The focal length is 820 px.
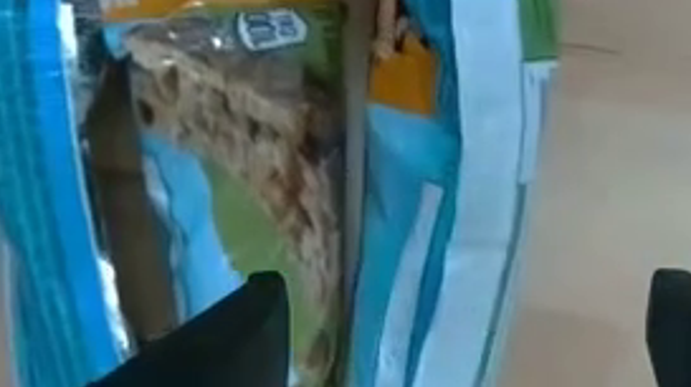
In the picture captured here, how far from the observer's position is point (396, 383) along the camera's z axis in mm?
142

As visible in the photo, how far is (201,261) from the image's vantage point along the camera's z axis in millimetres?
141

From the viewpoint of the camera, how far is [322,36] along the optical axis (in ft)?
0.45

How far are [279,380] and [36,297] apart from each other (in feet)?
0.20

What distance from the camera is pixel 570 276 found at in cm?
15.9

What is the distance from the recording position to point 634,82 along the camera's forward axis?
5.72 inches

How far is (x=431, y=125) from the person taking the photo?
13.2cm

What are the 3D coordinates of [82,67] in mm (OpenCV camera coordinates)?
(-41, -20, 134)

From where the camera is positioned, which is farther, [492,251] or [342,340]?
[342,340]

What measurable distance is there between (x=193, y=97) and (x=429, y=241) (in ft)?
0.14

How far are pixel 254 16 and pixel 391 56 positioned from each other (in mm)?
23

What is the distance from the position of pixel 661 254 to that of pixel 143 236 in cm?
9.8

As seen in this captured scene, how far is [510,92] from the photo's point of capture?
12.1cm

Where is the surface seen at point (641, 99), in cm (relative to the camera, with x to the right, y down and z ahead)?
(5.4, -1.7, 14.6)

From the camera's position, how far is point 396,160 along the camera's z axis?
139 millimetres

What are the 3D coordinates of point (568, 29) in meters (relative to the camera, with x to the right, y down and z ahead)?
(0.040, -0.029, 0.143)

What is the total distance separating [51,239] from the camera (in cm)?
13.6

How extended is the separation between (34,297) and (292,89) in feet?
0.18

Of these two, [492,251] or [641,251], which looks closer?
[492,251]

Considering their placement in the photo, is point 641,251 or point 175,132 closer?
point 175,132

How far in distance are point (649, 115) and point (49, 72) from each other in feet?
0.34
